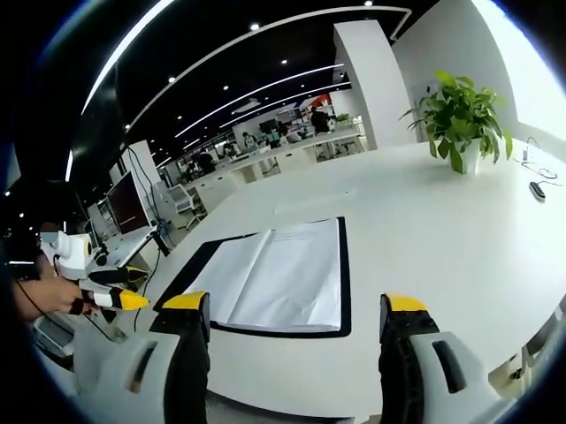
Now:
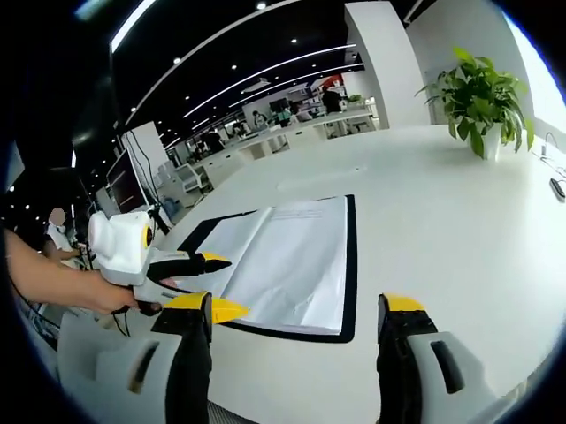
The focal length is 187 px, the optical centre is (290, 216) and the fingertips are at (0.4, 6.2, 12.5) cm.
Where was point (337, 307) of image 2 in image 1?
[336, 309]
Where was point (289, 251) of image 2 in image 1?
[291, 268]
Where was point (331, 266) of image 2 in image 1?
[328, 278]
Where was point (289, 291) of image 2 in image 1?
[295, 299]
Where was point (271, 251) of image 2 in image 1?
[275, 268]
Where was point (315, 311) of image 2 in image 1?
[318, 313]
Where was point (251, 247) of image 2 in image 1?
[256, 266]
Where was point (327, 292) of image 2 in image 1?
[327, 298]
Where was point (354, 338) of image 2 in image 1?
[351, 332]
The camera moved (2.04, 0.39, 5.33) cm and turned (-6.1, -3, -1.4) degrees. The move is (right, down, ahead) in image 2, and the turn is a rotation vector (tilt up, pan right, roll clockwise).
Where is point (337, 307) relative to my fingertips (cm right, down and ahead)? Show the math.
In image 1: (336, 309)
Lens distortion: too large to triangulate
Estimated depth ≈ 18.9 cm
Right of the camera ≈ 5.3 cm
Down from the camera ≈ 10.4 cm
Offset = (right, down, depth) − fingertips = (5.3, 10.4, 18.9) − (0.4, 6.2, 12.5) = (4.9, 4.2, 6.4) cm
Would the fingertips close on that exact spot? no
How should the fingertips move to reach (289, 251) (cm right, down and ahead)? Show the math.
In image 1: (291, 268)
Lens distortion: small
Without the rotation = (291, 268) rotated by (6.1, 3, 1.4) degrees = (300, 247)
Disparity in x = 300 − 289 = 11 px
Pixels from centre = 300 − 290 = 10 px
Depth = (focal length × move right − pixels from centre × move ahead) ÷ disparity = (187 × 2.04 − 10 × 5.33) ÷ 11 = (381.48 − 53.3) ÷ 11 = 328.18 ÷ 11 = 29.8 cm
Right of the camera = (x − centre x) × depth ÷ focal length = (289 − 290) × 29.8 ÷ 187 = -0.2 cm
Down from the camera = (y − centre y) × depth ÷ focal length = (251 − 216) × 29.8 ÷ 187 = 5.6 cm
Offset = (right, down, depth) − fingertips = (-0.2, 5.6, 29.8) − (0.4, 6.2, 12.5) = (-0.6, -0.6, 17.3) cm
Would the fingertips close on that exact spot? no
